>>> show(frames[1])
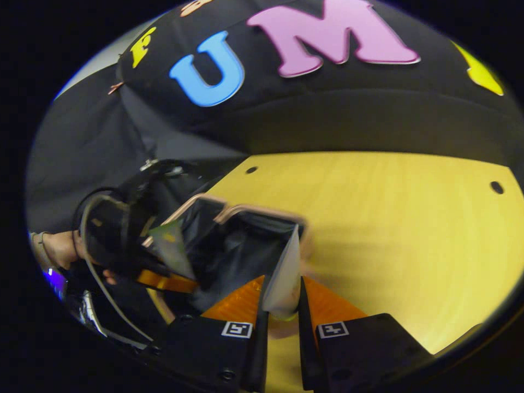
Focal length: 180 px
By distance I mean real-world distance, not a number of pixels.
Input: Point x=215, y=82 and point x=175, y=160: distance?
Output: approximately 48.7 cm
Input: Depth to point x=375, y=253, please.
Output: approximately 24.5 cm
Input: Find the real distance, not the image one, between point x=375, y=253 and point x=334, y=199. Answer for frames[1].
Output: approximately 18.7 cm
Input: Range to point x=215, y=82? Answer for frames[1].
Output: approximately 46.1 cm
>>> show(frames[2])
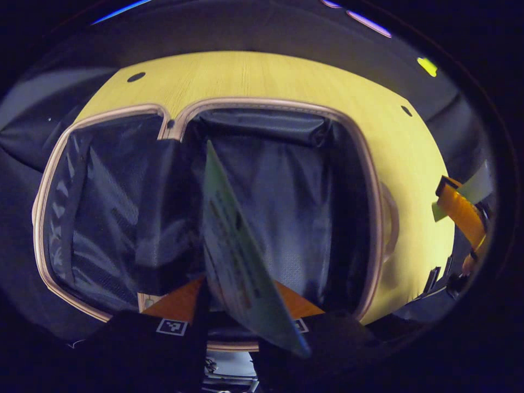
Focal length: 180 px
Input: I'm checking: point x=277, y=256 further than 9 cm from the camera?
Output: yes
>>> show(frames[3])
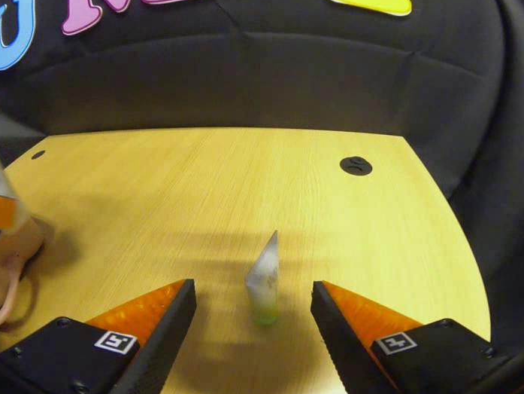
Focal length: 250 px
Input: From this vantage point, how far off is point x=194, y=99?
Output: approximately 45.5 cm
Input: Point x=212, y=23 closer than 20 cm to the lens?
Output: no
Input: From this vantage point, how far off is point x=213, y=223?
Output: approximately 29.9 cm
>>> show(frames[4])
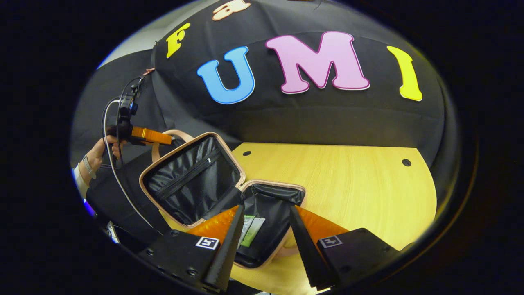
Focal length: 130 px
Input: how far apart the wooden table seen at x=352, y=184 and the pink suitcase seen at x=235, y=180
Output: approximately 41.3 cm
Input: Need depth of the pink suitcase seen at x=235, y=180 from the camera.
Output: approximately 42.5 cm
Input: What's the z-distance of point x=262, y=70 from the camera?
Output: approximately 46.8 cm
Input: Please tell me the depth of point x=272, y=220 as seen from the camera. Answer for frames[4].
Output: approximately 30.2 cm
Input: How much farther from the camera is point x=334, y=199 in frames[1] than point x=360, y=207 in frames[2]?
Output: 21.4 cm
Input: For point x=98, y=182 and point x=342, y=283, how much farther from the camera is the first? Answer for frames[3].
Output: approximately 14.1 cm
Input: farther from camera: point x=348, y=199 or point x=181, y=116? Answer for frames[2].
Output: point x=348, y=199
